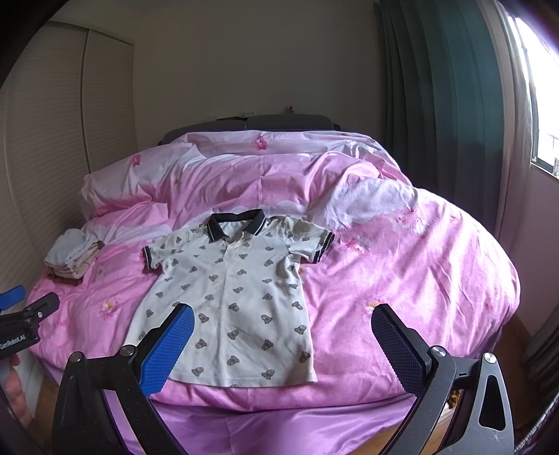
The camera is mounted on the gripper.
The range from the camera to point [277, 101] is two hundred two centimetres.
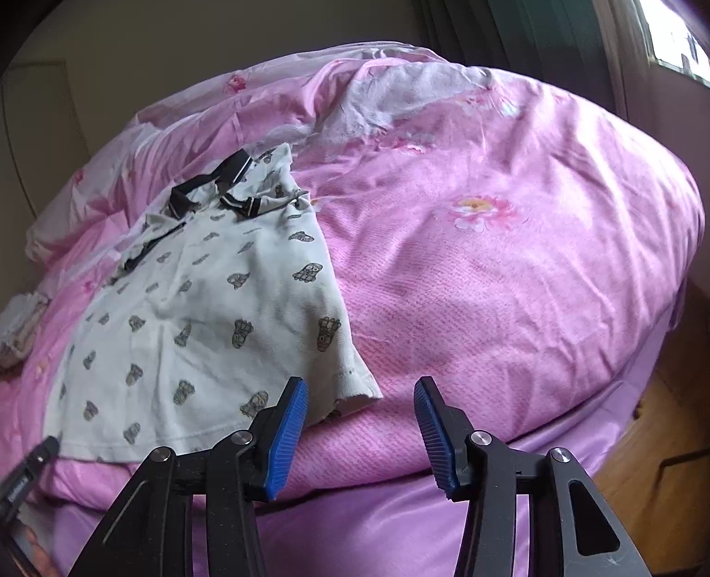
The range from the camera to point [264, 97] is forty-nine centimetres.
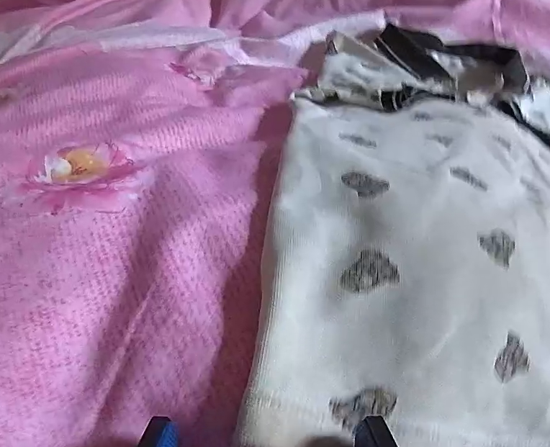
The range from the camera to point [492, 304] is sixteen centimetres.
